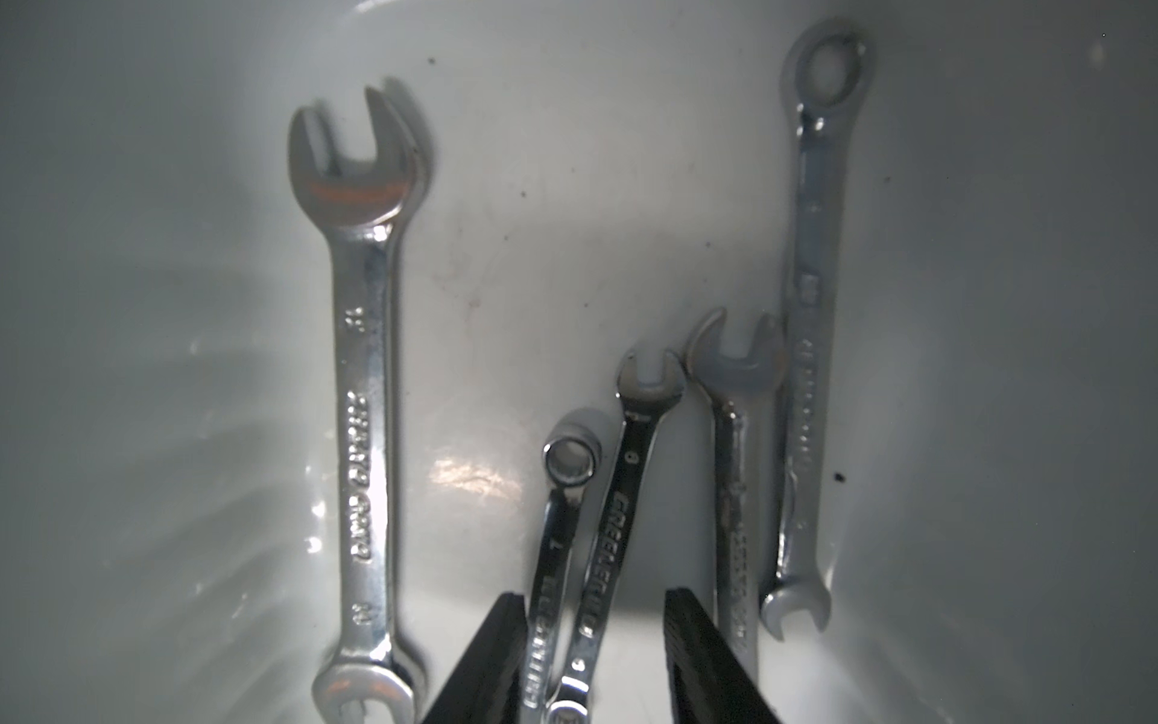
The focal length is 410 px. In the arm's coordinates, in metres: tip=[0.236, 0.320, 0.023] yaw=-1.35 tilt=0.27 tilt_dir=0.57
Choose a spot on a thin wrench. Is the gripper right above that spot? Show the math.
Thin wrench: at (649, 400)
Where the gripper would land: (586, 584)
Offset right in the image ≈ 0.014 m
Offset up in the image ≈ 0.044 m
Image right, in the arm's axes = (cos(yaw), sin(yaw)) = (cos(-1.35), sin(-1.35)) = (0.219, -0.976)
Image up, in the arm's axes = (-sin(yaw), cos(yaw)) = (0.976, 0.219)
Move = offset right * image right + offset up * image up = 0.014 * (0.219, -0.976) + 0.044 * (0.976, 0.219) = (0.046, -0.004) m
Target = tip + move = (0.236, 0.320) + (0.046, -0.004) = (0.282, 0.316) m
Length of the move = sqrt(0.046^2 + (-0.004)^2) = 0.046 m
Lined up (within 0.02 m)? 0.046 >= 0.02, so no
